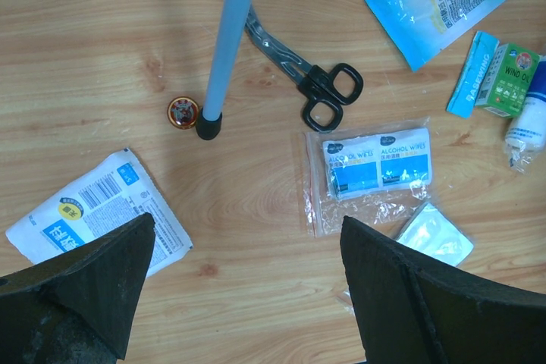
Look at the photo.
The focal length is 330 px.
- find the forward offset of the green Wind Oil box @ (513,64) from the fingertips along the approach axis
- Something like 183 mm.
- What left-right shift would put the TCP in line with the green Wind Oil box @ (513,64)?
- Just about 235 mm right.
